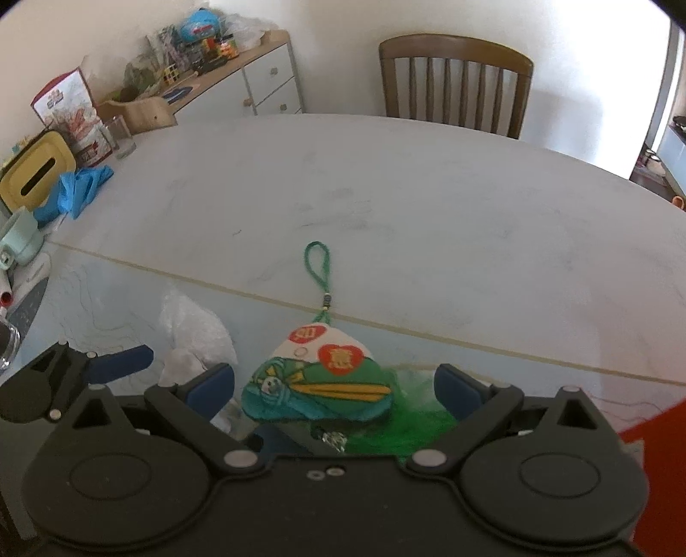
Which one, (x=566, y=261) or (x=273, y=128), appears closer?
(x=566, y=261)

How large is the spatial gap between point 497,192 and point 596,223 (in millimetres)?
116

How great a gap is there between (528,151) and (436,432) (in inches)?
13.63

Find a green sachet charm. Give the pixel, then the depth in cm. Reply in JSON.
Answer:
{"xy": [320, 392], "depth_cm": 15.4}

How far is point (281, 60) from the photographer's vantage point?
0.824m

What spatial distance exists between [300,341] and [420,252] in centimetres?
12.7

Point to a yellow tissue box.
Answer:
(34, 174)

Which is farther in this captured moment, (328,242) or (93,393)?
(328,242)

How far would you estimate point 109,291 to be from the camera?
27.3 centimetres

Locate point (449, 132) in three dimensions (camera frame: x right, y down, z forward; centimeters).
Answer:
(14.1, -20.0, 34.6)

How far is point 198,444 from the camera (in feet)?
0.193

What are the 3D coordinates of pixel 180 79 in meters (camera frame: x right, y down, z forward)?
(-0.446, -0.611, 0.685)

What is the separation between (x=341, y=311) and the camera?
0.740ft

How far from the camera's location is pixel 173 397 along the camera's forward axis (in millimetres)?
77

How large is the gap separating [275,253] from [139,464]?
0.229m

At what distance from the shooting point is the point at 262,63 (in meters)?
0.738

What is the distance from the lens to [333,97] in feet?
3.227

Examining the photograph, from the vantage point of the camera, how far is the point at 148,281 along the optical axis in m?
0.271

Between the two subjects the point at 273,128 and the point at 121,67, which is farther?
the point at 121,67

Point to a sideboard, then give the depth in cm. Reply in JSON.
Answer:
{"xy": [240, 82], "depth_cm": 68.4}
